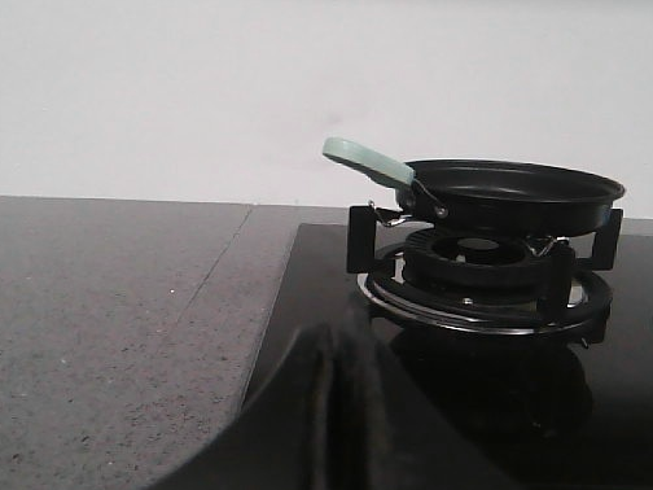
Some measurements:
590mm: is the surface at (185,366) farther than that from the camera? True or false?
false
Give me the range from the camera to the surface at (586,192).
466mm
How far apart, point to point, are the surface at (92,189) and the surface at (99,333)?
390mm
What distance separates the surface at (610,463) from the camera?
280mm
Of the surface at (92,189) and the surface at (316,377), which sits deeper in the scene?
the surface at (92,189)
